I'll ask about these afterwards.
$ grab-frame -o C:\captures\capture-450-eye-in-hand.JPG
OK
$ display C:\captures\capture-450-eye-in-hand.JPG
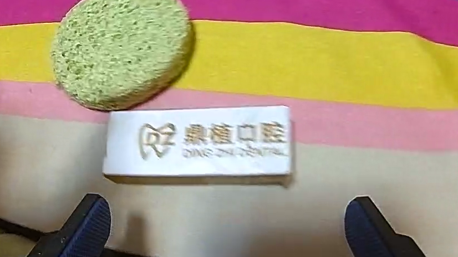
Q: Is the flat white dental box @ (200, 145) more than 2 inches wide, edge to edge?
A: no
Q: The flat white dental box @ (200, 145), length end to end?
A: 3.1 inches
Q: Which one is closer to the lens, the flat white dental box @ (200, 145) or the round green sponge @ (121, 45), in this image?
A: the flat white dental box
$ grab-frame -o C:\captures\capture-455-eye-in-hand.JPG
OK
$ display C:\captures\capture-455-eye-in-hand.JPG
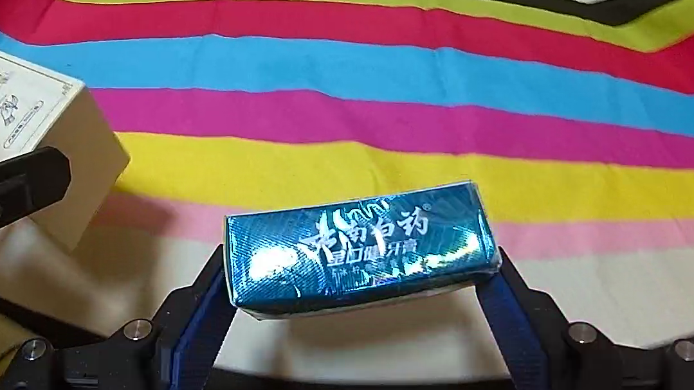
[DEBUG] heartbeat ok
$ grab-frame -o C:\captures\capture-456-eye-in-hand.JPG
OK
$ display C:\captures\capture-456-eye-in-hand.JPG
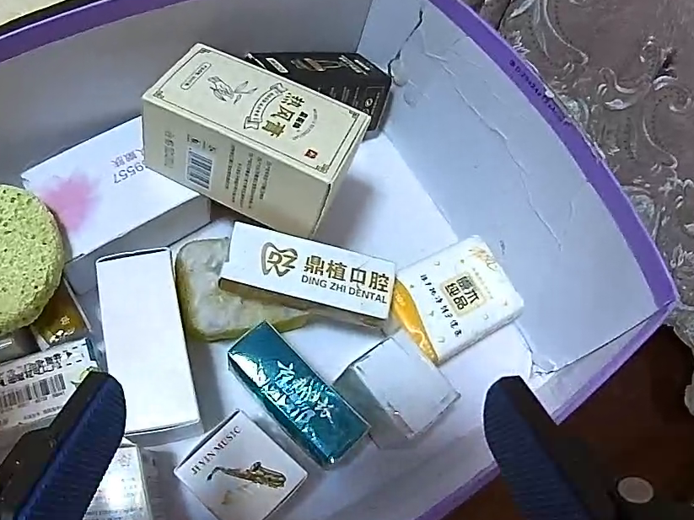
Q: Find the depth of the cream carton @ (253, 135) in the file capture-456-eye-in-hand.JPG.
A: 8.8 inches
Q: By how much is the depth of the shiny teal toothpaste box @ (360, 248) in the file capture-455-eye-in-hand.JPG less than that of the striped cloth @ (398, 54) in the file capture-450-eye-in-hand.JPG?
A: 3.1 inches
